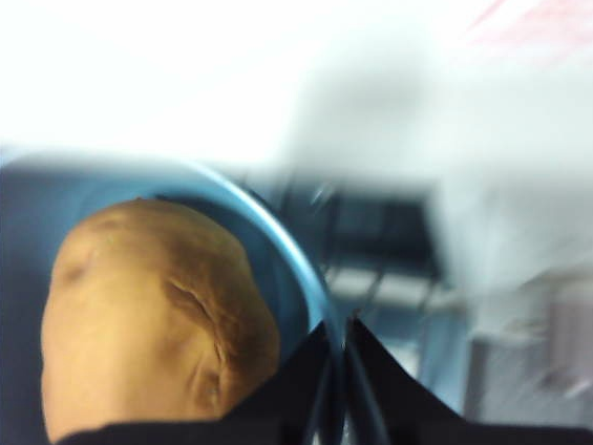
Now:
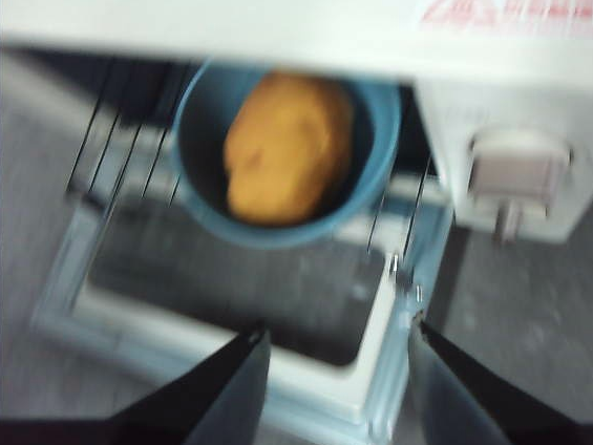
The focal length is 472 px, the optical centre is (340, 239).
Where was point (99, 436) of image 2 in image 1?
on the gripper
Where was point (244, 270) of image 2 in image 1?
hidden
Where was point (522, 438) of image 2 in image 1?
on the gripper
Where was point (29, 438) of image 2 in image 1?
on the gripper
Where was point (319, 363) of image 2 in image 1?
out of view
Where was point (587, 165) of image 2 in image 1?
out of view
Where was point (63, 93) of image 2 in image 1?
out of view
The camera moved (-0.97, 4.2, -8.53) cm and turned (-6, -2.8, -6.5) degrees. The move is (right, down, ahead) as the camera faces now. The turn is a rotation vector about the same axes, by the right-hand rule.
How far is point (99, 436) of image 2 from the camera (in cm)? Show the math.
In image 1: it moves with the camera, so can't triangulate
Depth ~ 5.6 cm
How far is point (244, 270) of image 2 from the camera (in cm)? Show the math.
In image 1: hidden, so can't triangulate
Depth ~ 37.3 cm
